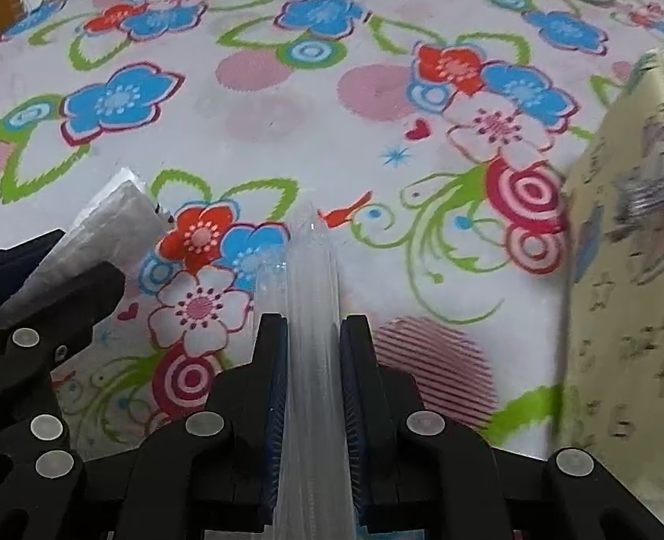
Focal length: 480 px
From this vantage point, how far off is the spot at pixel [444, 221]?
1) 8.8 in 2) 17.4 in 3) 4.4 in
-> 1)
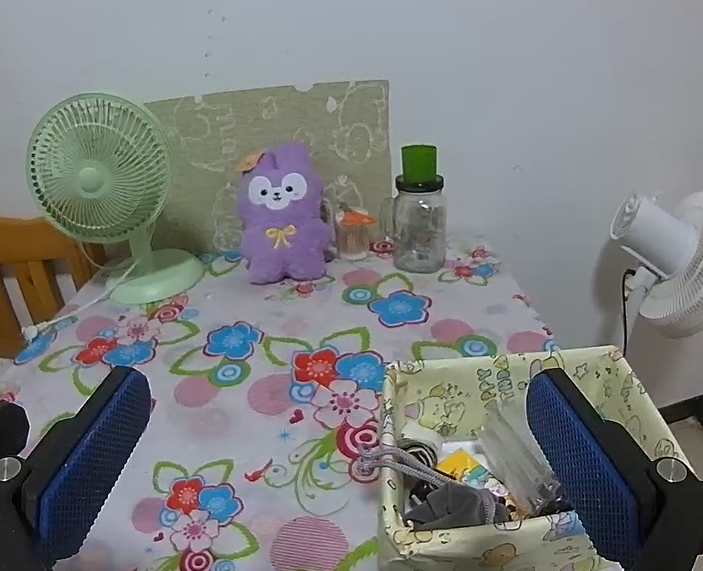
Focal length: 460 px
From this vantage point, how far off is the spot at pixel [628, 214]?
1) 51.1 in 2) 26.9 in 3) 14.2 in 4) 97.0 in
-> 2)
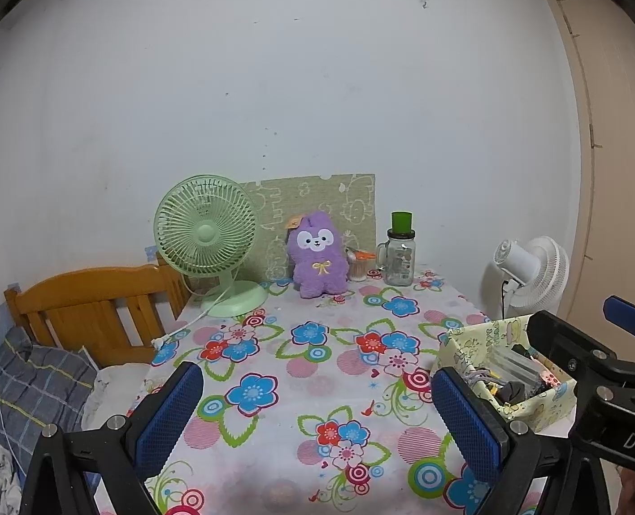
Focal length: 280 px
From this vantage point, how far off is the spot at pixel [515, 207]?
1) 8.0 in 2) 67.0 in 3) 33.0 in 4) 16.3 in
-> 3)
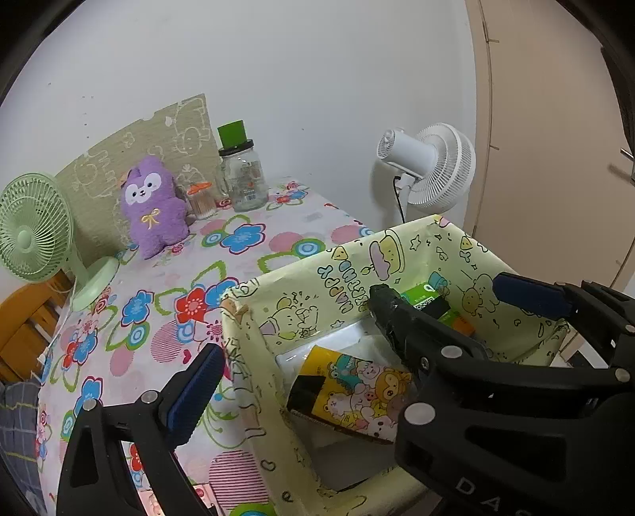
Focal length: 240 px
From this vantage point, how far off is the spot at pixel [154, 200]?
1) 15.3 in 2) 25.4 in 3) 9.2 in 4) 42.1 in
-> 1)
